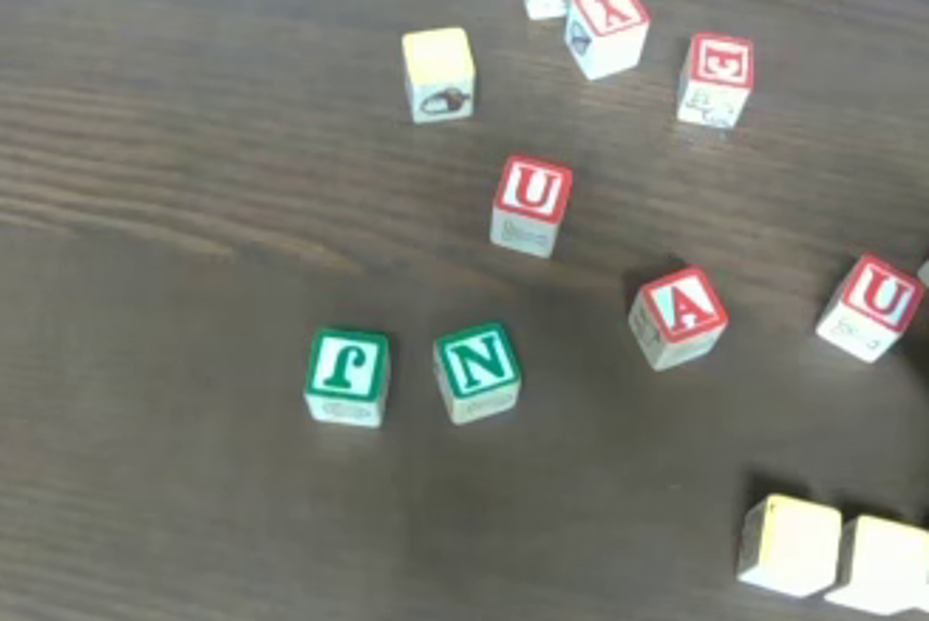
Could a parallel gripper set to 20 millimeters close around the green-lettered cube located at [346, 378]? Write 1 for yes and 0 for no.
0

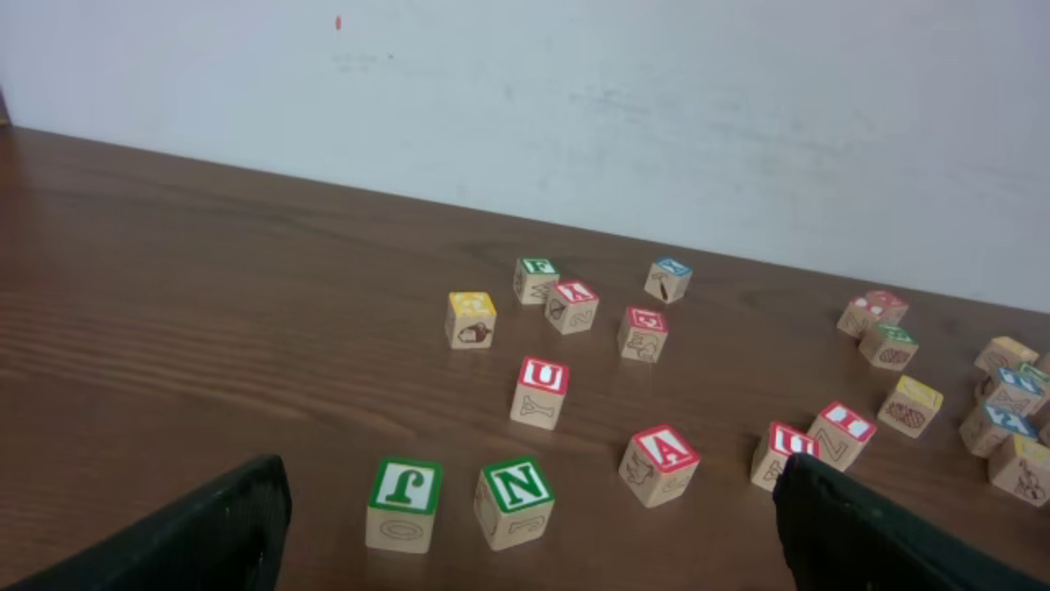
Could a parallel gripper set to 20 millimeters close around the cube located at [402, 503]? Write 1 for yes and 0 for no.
0

